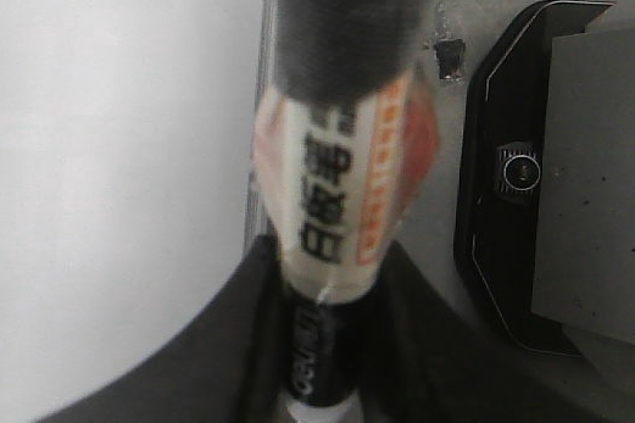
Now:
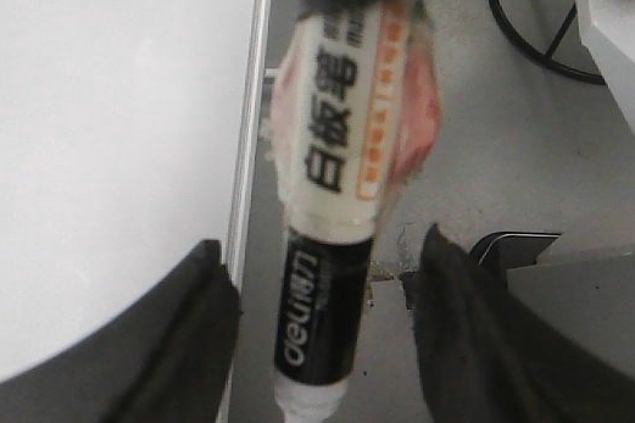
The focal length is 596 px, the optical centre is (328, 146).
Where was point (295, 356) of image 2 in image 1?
moved
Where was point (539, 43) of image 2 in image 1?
out of view
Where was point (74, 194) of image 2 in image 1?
out of view
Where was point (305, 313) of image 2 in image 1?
moved
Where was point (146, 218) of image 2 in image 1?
out of view
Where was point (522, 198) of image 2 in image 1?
out of view
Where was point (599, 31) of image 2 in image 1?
out of view
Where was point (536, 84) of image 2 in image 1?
out of view
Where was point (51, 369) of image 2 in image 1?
on the gripper
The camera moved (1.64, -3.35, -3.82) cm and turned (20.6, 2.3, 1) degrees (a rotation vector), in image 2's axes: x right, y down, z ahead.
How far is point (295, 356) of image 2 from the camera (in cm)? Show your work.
Match in image 1: it moved, so can't triangulate
Estimated depth ≈ 10.7 cm
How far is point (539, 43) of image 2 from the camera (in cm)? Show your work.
Match in image 1: out of view, so can't triangulate
Estimated depth ≈ 126.4 cm
